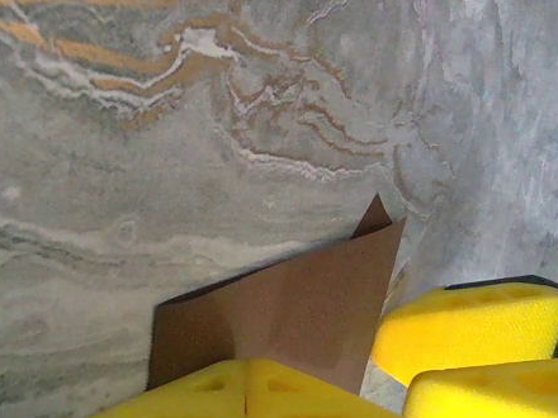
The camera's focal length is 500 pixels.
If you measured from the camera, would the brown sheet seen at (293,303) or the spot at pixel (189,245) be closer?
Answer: the spot at pixel (189,245)
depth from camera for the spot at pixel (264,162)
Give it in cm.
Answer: around 8.6 cm
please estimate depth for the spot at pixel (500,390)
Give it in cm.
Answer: around 11.3 cm
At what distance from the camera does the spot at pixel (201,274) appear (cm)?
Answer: around 7.9 cm
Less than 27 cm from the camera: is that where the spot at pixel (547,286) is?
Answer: yes
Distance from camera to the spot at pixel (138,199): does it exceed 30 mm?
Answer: yes
